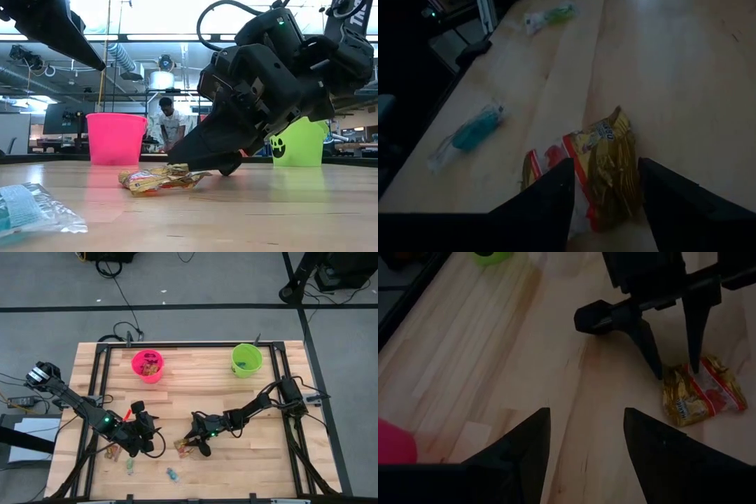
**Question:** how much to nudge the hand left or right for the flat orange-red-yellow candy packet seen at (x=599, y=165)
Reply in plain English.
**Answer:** Roughly 0.004 m left.

